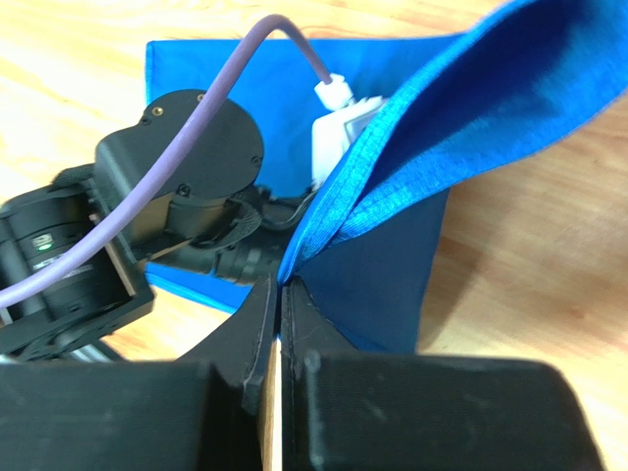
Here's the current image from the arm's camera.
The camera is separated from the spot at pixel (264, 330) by 9.3 centimetres.
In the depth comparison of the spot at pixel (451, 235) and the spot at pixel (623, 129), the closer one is the spot at pixel (623, 129).
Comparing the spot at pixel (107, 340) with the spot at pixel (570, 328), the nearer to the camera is the spot at pixel (570, 328).
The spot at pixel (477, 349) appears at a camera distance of 31.1 centimetres.
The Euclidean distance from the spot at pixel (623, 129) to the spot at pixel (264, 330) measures 26.6 centimetres.
